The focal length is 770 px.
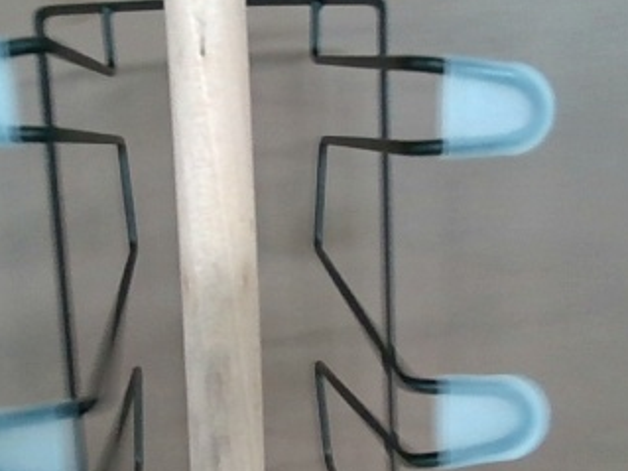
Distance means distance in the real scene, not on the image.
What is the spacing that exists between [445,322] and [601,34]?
5.87 inches

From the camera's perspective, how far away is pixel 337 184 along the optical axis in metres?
0.36

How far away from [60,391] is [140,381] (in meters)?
0.04

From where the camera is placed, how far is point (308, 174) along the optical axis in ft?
1.18

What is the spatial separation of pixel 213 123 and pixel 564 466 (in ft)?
0.99

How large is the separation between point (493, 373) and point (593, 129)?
0.403 ft

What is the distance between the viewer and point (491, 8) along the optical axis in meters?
0.35

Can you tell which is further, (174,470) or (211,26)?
(174,470)

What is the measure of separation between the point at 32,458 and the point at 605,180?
0.950ft

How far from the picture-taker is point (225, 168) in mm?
138

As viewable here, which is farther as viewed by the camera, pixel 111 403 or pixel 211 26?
pixel 111 403

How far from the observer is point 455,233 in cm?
36.1

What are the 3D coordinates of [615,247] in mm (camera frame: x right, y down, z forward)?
(141, 6, 362)

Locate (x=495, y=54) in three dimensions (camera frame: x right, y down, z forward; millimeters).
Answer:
(82, -82, 355)

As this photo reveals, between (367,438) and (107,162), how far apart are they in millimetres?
181

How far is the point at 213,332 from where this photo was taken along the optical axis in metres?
0.14

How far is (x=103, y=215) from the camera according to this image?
0.36 metres

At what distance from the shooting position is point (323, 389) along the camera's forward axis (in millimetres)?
364

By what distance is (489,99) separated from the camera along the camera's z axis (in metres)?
0.16

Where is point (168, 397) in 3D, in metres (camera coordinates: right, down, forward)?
(-0.071, 0.078, 0.365)

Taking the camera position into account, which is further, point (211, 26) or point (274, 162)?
point (274, 162)
